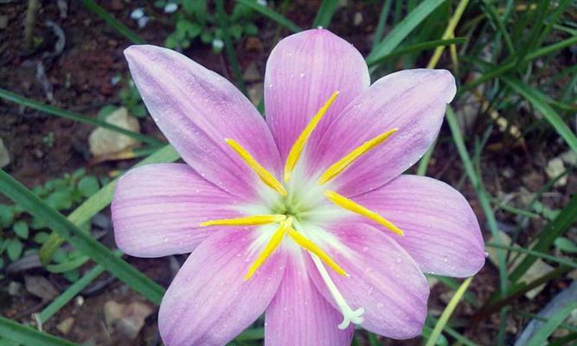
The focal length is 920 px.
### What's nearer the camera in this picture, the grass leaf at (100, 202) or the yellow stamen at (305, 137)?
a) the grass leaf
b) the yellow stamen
b)

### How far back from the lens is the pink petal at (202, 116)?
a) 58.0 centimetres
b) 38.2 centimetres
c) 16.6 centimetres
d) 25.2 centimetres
c)

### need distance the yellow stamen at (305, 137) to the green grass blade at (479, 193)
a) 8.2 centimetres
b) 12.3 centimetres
a)

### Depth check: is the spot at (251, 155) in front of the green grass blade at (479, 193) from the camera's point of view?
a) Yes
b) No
a)

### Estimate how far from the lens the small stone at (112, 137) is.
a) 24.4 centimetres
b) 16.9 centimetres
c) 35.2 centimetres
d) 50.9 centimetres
a)

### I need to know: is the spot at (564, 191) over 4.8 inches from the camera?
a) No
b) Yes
b)

